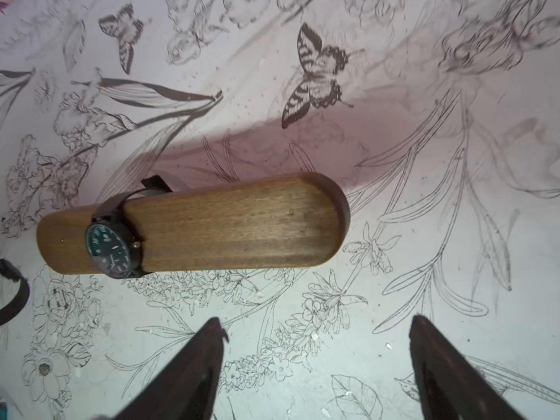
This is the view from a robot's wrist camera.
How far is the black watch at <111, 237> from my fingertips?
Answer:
0.157 metres
